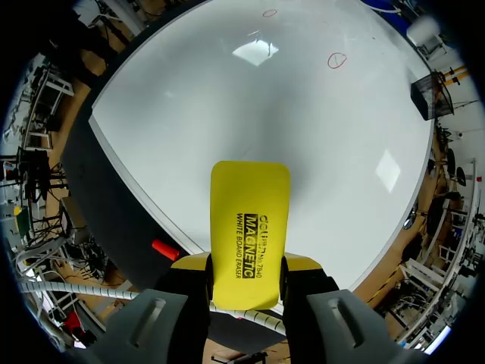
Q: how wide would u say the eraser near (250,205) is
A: 4.3 cm
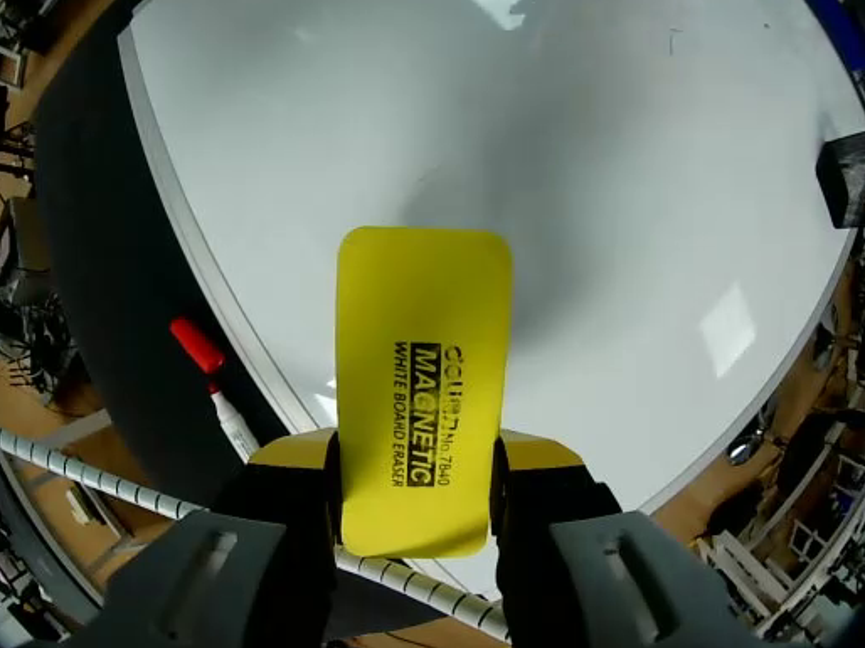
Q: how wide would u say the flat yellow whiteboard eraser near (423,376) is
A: 4.5 cm
